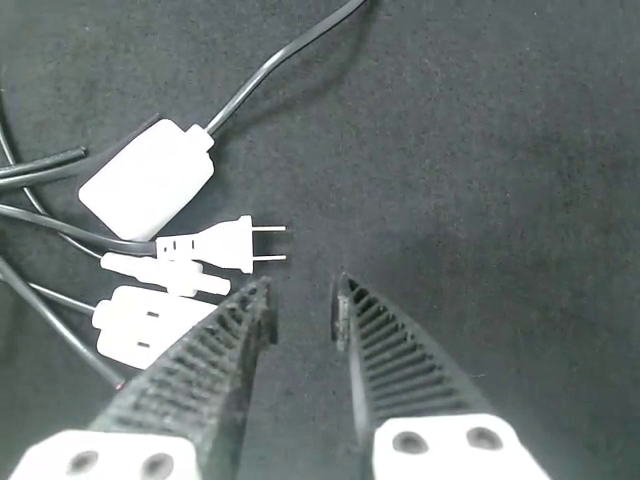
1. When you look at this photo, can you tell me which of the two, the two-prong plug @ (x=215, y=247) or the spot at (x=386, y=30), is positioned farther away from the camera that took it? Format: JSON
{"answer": "spot at (x=386, y=30)"}
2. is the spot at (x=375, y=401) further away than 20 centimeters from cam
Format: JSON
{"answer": false}
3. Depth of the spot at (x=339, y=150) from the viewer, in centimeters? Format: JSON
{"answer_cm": 20.7}
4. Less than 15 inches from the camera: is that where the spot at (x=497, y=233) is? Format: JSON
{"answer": true}
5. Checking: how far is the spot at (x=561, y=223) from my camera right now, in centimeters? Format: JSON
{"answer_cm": 20.5}
